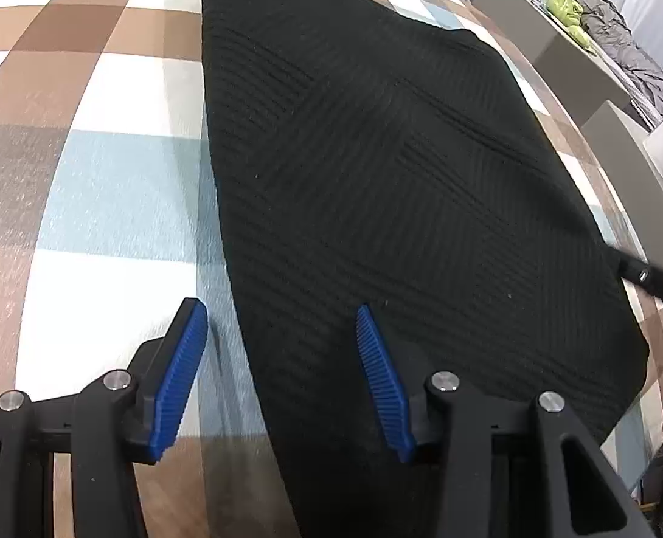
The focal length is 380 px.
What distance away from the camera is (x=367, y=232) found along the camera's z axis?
151mm

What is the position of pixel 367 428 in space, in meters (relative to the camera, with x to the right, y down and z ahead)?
(0.014, 0.056, 0.122)

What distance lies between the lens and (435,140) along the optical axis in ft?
0.63

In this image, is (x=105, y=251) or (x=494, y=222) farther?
(x=494, y=222)

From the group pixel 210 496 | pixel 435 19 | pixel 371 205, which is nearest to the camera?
pixel 210 496

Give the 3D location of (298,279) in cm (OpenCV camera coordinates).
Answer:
(-1.2, 0.4, 13.4)

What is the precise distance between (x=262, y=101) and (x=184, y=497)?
16.8cm

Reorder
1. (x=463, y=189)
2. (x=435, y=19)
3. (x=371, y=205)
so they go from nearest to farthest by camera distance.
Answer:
(x=371, y=205), (x=463, y=189), (x=435, y=19)

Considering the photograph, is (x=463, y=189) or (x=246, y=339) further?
(x=463, y=189)

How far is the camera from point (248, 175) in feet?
0.47

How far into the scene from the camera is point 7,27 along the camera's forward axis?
5.45 inches

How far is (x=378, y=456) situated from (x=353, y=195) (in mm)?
104

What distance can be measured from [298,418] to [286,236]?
6.6cm

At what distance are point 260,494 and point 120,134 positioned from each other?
16.7 centimetres

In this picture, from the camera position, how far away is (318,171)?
154 mm

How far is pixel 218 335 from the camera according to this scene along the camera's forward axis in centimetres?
13.2

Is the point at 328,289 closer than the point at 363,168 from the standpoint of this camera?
Yes

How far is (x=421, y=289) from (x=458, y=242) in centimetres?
3.5

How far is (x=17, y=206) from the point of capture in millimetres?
113

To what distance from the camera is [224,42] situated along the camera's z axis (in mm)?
165

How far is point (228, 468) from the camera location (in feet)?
0.37

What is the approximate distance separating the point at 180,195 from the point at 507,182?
190mm

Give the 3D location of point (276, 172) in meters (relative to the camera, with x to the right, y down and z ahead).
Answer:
(-0.022, -0.039, 0.147)
